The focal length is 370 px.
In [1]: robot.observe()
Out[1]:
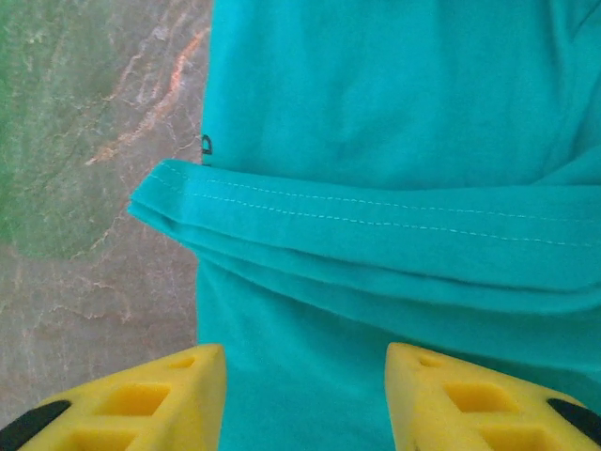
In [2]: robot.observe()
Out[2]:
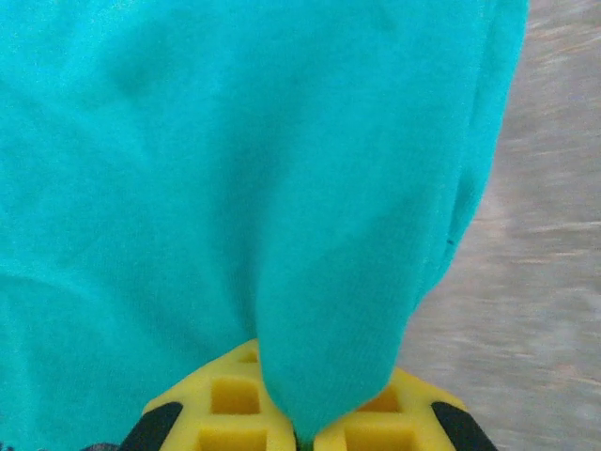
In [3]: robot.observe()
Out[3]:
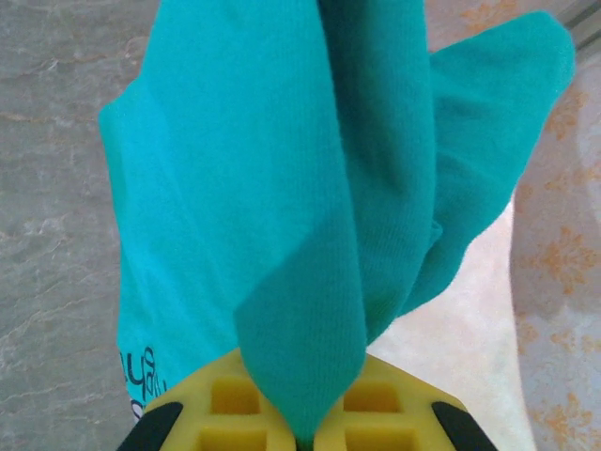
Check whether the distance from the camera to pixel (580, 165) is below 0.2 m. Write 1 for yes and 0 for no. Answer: 0
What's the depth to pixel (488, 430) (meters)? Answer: 0.211
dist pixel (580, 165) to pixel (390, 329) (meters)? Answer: 0.237
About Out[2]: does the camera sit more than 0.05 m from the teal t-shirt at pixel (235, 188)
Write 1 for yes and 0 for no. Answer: 1
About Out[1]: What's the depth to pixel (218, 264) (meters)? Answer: 0.136
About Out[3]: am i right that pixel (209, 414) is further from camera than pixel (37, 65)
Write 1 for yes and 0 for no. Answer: 0
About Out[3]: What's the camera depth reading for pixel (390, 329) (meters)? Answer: 0.221
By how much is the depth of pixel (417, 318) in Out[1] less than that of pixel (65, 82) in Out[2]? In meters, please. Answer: 0.029
